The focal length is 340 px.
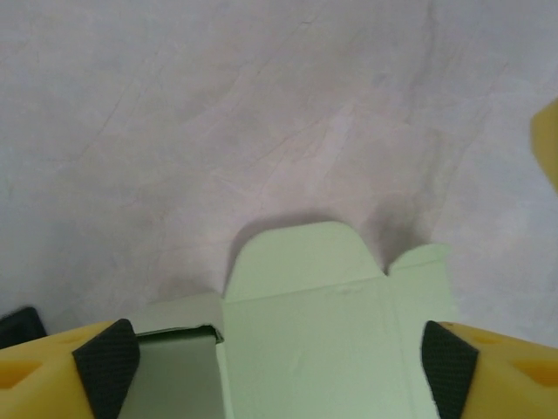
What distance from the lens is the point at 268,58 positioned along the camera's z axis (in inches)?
8.59

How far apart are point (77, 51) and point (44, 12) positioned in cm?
2.9

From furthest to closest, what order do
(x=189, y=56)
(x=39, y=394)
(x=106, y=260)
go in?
(x=189, y=56) > (x=106, y=260) > (x=39, y=394)

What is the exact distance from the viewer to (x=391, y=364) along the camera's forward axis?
205 mm

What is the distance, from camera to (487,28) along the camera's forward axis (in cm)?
24.8

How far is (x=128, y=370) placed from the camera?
0.295ft

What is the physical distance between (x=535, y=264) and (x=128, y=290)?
0.26 m

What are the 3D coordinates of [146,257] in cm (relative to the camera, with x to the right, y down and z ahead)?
(-7.1, 2.6, 19.1)

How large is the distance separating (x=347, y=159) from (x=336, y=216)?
0.124 ft

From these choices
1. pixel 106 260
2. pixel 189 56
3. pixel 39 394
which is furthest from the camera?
pixel 189 56

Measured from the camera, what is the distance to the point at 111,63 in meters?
0.20

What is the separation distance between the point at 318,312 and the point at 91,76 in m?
0.19

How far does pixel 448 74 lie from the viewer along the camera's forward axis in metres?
0.24

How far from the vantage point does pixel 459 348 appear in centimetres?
7.3

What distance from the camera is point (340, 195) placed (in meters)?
0.21

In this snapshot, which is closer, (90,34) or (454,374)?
(454,374)

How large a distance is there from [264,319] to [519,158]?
0.21 m

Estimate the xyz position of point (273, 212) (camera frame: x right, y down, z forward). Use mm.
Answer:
(0, 1, 206)

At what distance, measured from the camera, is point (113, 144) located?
0.20 meters

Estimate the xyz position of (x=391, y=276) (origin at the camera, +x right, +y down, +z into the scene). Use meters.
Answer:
(0.073, 0.041, 0.212)

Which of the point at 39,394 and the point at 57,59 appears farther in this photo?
the point at 57,59

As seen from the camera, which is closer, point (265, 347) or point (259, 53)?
point (265, 347)

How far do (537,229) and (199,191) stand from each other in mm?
229
